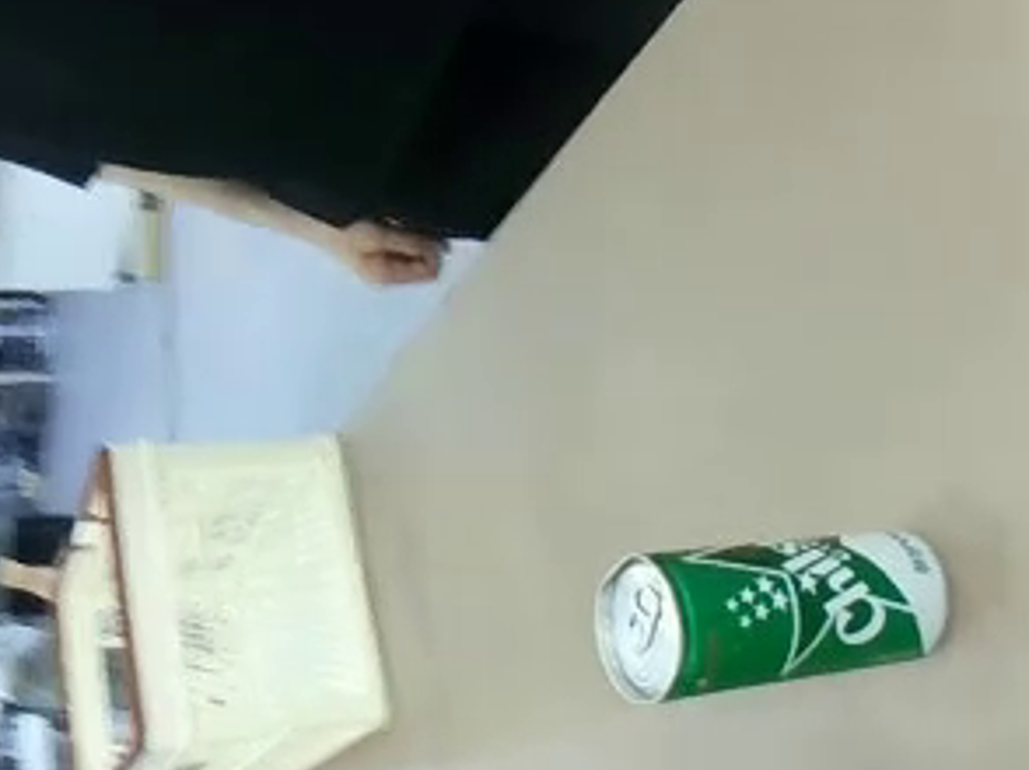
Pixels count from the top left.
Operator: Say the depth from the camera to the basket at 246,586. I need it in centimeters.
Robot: about 99.2 cm
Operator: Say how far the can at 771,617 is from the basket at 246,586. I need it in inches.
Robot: about 24.5 in
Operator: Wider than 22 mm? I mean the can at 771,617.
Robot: yep
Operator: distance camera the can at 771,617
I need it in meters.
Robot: about 0.432 m
